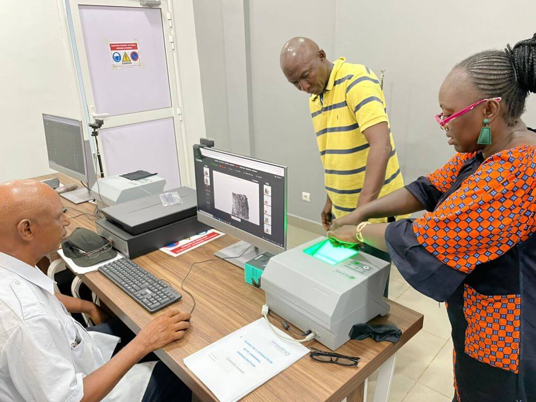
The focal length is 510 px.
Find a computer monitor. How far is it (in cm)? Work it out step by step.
Position in the image: (242, 201)
Edges: (207, 147), (274, 253)
Size in the image = √((274 − 207)² + (253 − 147)²) = 125 px
True size ≈ 44.8 cm
Distance from the camera = focal length × true size / size in the image = 510 × 44.8 / 125 = 182.8 cm
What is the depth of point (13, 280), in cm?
134.5
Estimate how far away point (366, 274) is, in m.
1.455
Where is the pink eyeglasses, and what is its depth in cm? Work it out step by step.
Position in the image: (461, 112)
Edges: (437, 122), (500, 97)
Size in the image = √((500 − 437)² + (122 − 97)²) = 68 px
True size ≈ 17.0 cm
Distance from the camera = focal length × true size / size in the image = 510 × 17.0 / 68 = 127.5 cm
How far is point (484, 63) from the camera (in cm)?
124.1
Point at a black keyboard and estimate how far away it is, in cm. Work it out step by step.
Position in the image: (140, 285)
Edges: (103, 265), (174, 302)
Size in the image = √((174 − 103)² + (302 − 265)²) = 80 px
True size ≈ 27.5 cm
Distance from the camera = focal length × true size / size in the image = 510 × 27.5 / 80 = 175.3 cm
